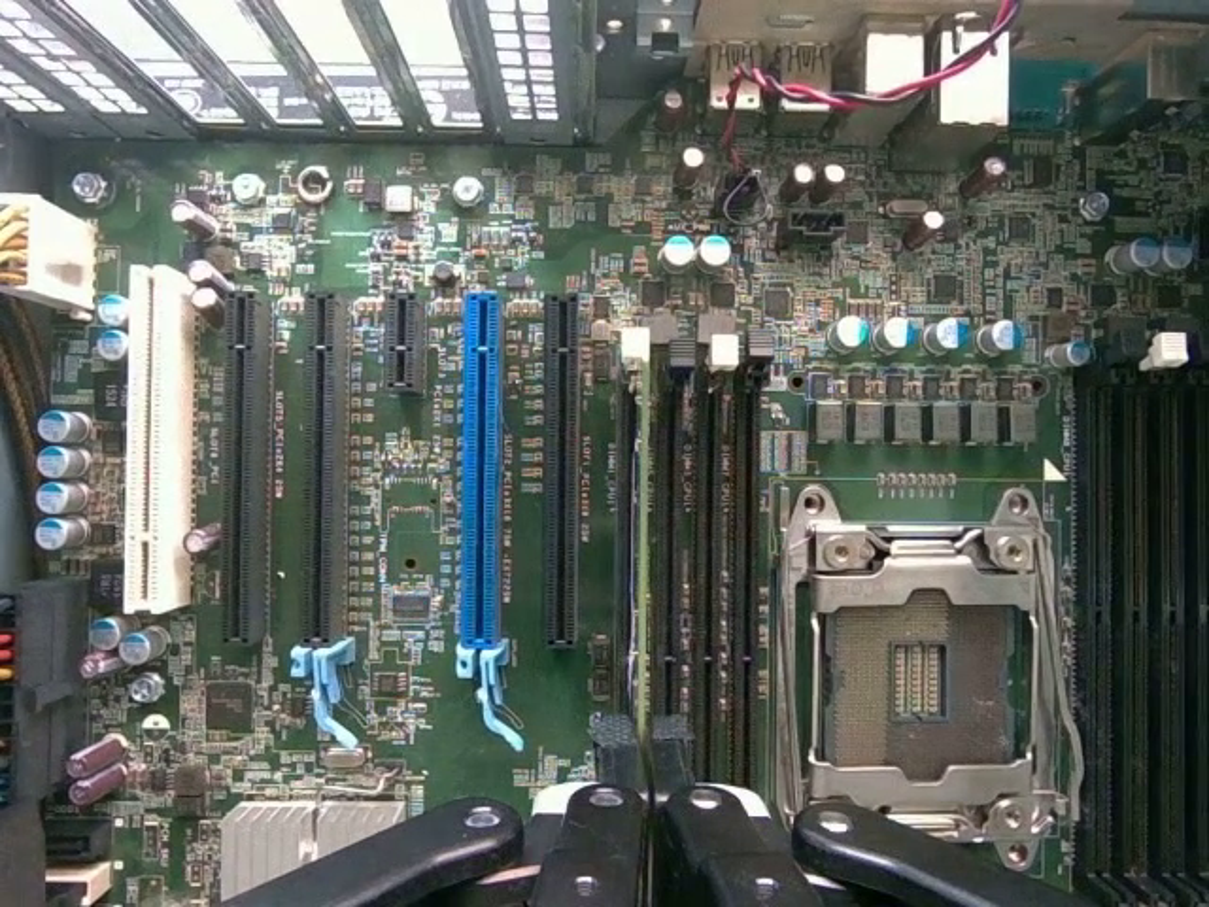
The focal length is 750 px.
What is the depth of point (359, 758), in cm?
19.7
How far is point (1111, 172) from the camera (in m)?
0.20
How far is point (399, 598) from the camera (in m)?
0.20
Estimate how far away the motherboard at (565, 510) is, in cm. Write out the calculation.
Real size ≈ 27.3 cm
Opposite edges: (47, 521), (1075, 501)
Size in pixels = √((1075 − 47)² + (521 − 501)²) = 1028 px
Depth = focal length × real size / size in pixels = 750 × 27.3 / 1028 = 19.9 cm
